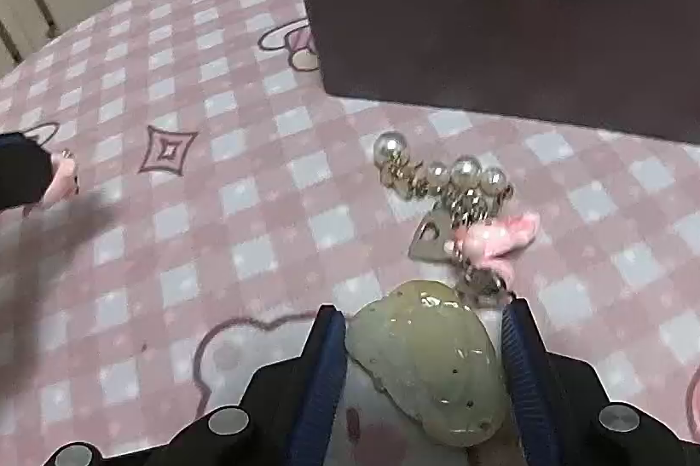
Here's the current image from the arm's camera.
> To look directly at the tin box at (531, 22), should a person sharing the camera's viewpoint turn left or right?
right
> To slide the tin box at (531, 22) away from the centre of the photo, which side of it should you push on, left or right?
left
